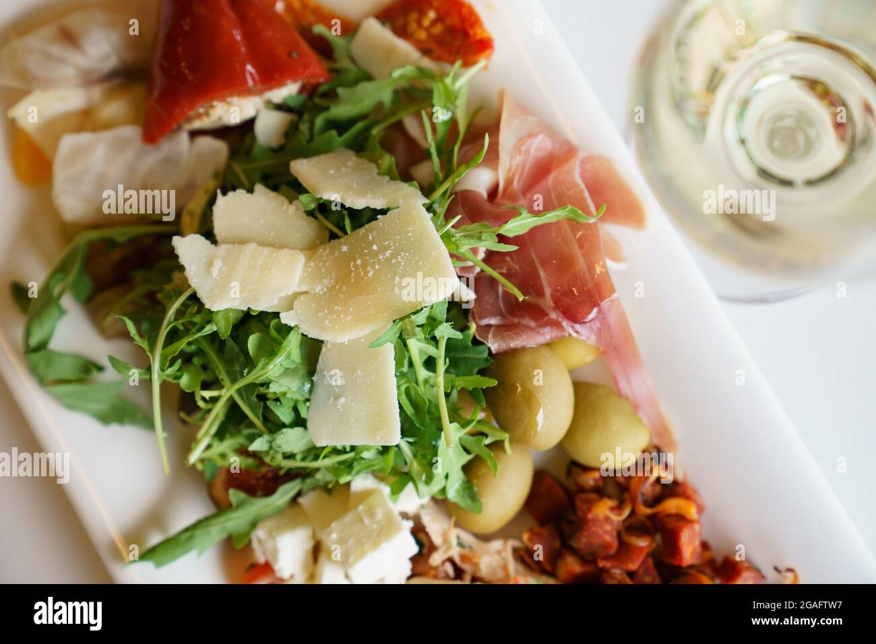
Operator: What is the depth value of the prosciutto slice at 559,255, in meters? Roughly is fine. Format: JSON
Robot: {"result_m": 0.27}
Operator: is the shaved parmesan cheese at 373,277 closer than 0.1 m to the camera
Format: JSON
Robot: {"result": false}
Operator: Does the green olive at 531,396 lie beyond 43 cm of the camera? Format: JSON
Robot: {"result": false}
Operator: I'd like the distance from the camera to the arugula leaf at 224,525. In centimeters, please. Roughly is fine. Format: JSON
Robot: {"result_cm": 28}
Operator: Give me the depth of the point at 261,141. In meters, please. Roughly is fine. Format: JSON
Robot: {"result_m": 0.28}
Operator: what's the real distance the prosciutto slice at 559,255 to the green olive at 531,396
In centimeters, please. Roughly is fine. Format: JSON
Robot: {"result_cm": 4}
